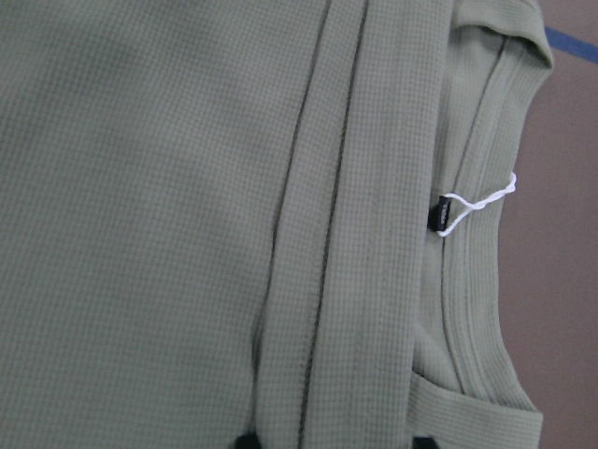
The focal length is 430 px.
### How far off is point 507,75 from whoever took this picture? Round it. Tell me briefly.
About 20 cm from the camera.

### Camera distance of point 381,130? Round it. Tell me briefly.
18 cm, roughly.

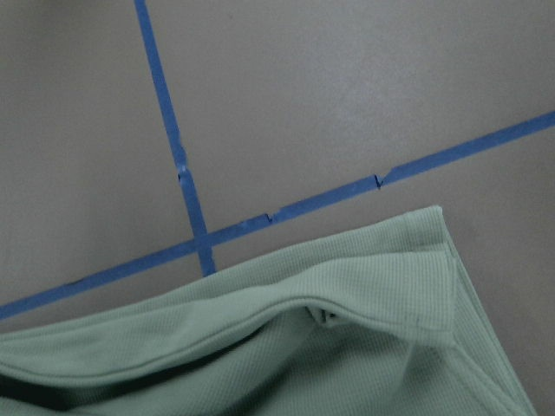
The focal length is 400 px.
### How far off is point 539,247 from whoever took this picture? Round it. Tell me briefly.
About 23 cm from the camera.

### Camera distance of point 461,85? Round it. Tell me briefly.
28 cm, roughly.

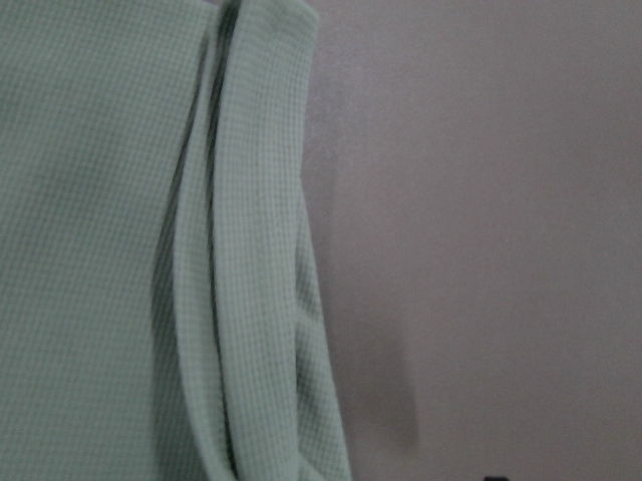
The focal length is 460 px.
### How far off is point 503,438 from whoever took this picture? Round it. Tell me briefly.
About 18 cm from the camera.

### Camera distance of point 325,120? Round it. Tell me briefly.
18 cm, roughly.

